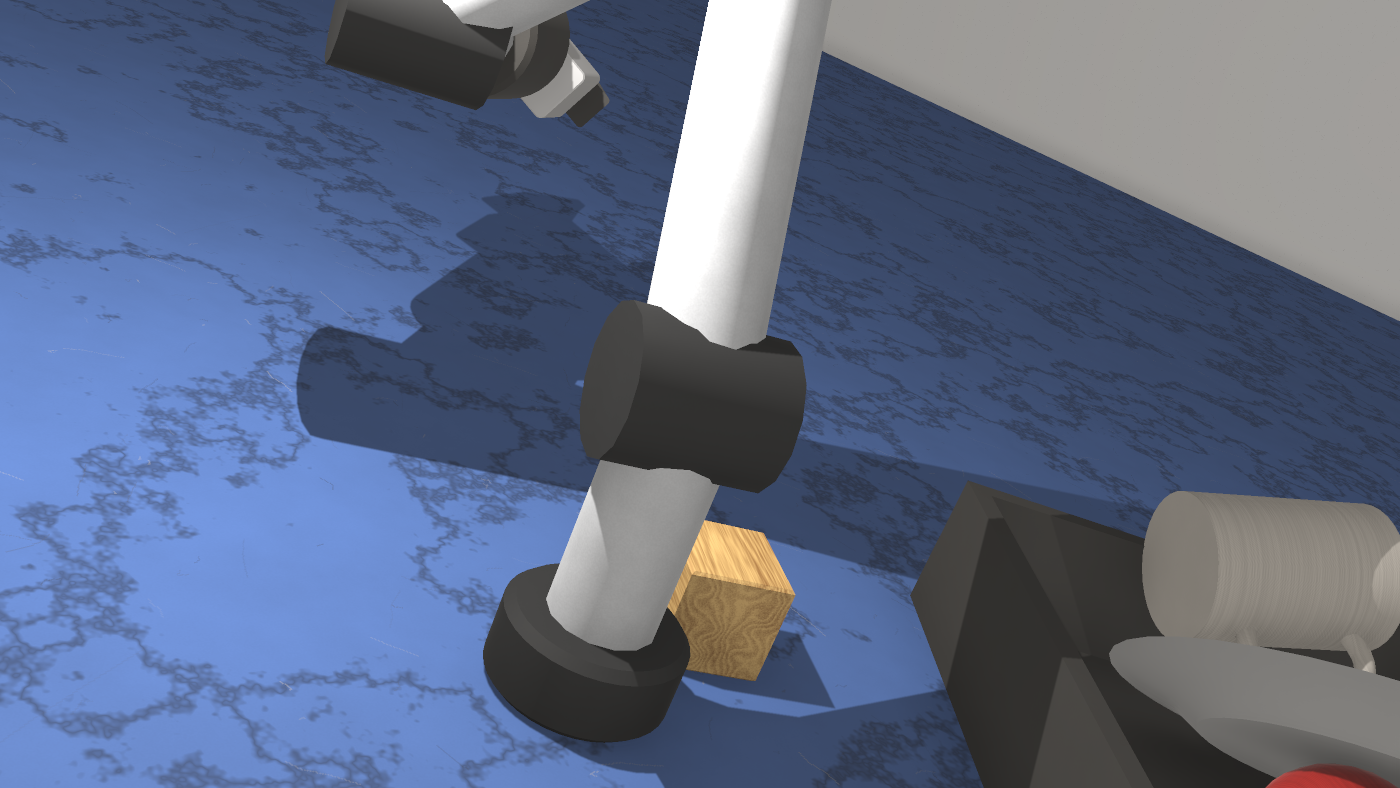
What's the depth of the point at (579,462) in this frame? Tell me briefly.
About 75.4 cm.
What's the depth of the block located at (731,601) in this frame? Tell me briefly.
About 59.4 cm.
What's the depth of the mug located at (1273,572) in this frame? Tell me briefly.
About 67.2 cm.
What's the depth of the point at (663,438) in this frame? Tell me briefly.
About 48.9 cm.
What's the depth of the point at (1330,656) in this frame? Tell me briefly.
About 77.9 cm.
What's the depth of the point at (1150,767) in this frame? Tell me briefly.
About 67.7 cm.
Range to the point at (1139,755)? Tell me briefly.
The point at (1139,755) sits about 68.4 cm away.
What's the distance to the point at (553,479) from the camera position? Tell me briefly.
It's roughly 72.4 cm from the lens.
